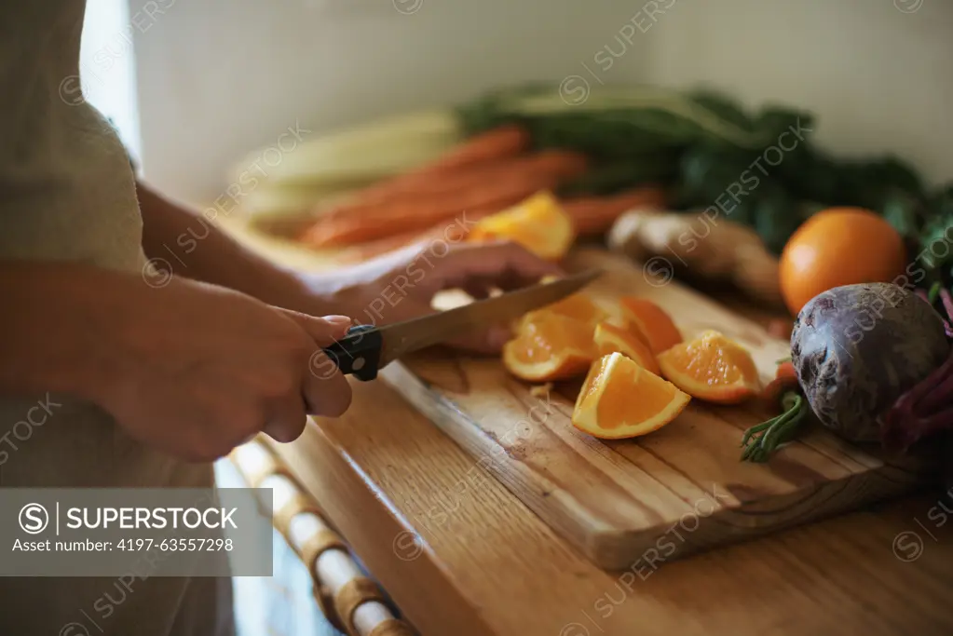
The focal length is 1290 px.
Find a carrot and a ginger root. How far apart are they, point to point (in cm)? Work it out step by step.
Carrot: at (462, 181), depth ~ 95.2 cm
Ginger root: at (700, 248), depth ~ 81.8 cm
Gap across the image ~ 16.2 cm
Depth gap = 95.2 - 81.8 = 13.4 cm
Total distance = sqrt(gap across the image**2 + depth gap**2) = sqrt(16.2**2 + 13.4**2) = 21.0 cm
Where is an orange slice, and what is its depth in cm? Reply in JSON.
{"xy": [625, 399], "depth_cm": 63.4}
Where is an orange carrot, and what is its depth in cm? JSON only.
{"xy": [442, 202], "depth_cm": 93.7}
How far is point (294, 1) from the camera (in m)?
1.00
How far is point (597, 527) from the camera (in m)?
0.58
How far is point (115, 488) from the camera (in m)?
0.59
